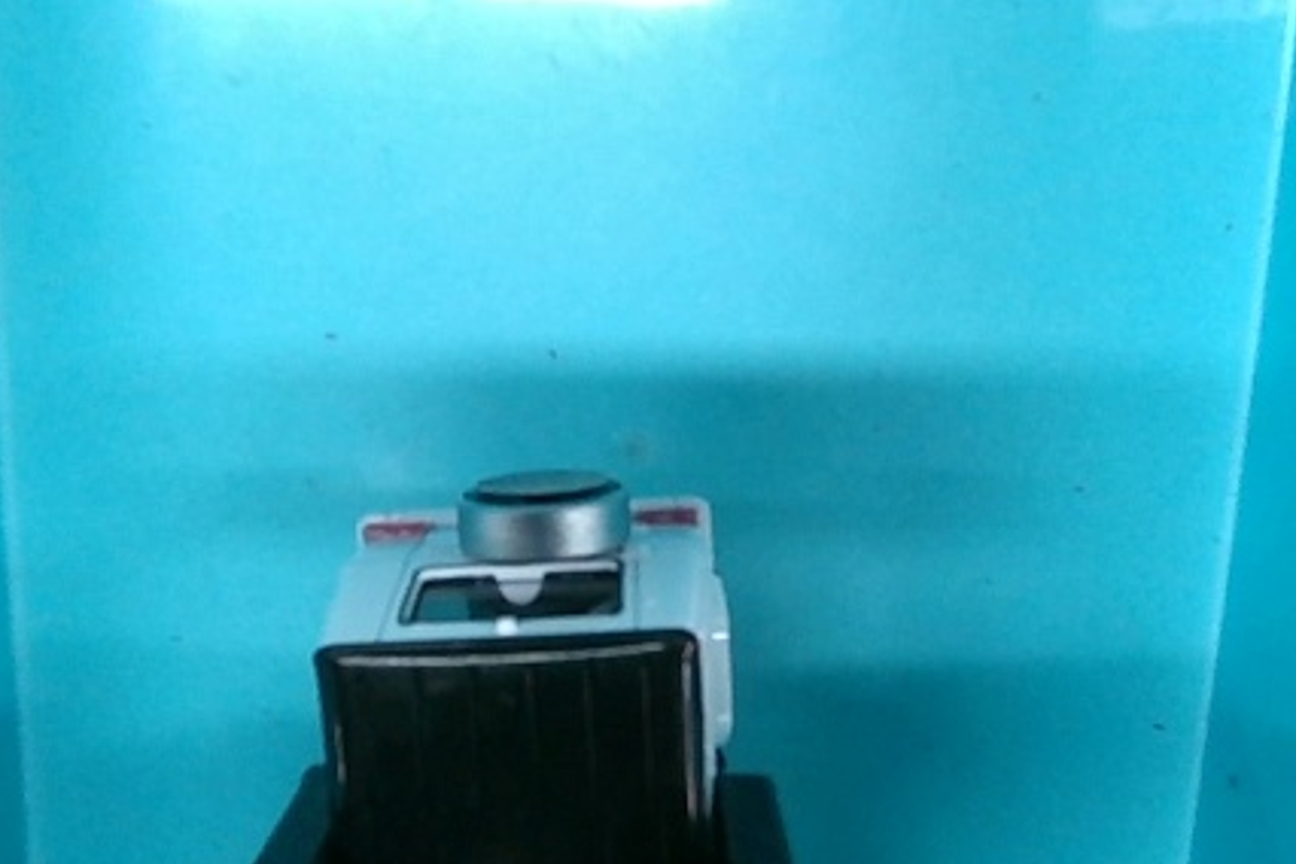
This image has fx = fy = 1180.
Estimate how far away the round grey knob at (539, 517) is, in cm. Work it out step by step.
Physical span ≈ 2.3 cm
Endpoints: (457, 517), (631, 517)
Span in the image = 631 − 457 = 174 px
Distance = focal length × physical span ÷ span in the image = 1180 × 2.3 ÷ 174 = 15.6 cm
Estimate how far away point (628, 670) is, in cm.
13.6
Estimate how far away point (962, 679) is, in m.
0.216
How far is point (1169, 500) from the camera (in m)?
0.212
